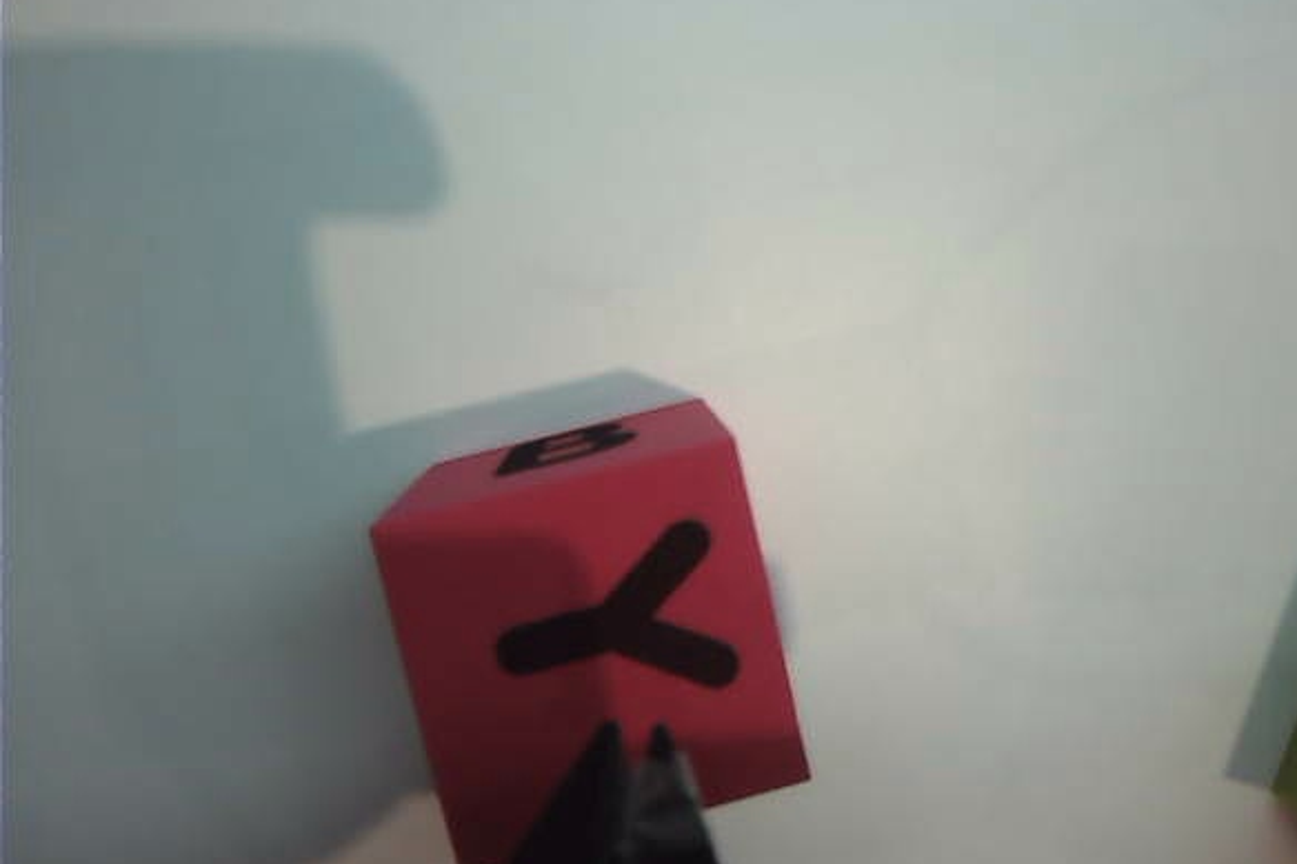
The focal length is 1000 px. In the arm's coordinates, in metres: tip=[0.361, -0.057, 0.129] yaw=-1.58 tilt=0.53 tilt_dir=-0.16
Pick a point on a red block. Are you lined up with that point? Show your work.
Red block: pixel (574, 576)
Spot straight below the gripper: (632, 643)
Error right in the image ≈ -0.008 m
Error up in the image ≈ 0.010 m
Image right, in the arm's axes = (cos(yaw), sin(yaw)) = (cos(-1.58), sin(-1.58)) = (-0.009, -1.000)
Image up, in the arm's axes = (-sin(yaw), cos(yaw)) = (1.000, -0.009)
Move = error right * image right + error up * image up = -0.008 * (-0.009, -1.000) + 0.010 * (1.000, -0.009) = (0.010, 0.008) m
Goal = tip + move = (0.361, -0.057) + (0.010, 0.008) = (0.371, -0.049) m
Distance to move = sqrt(0.010^2 + 0.008^2) = 0.013 m
Lined up (within 0.02 m)? 0.013 < 0.02, so yes
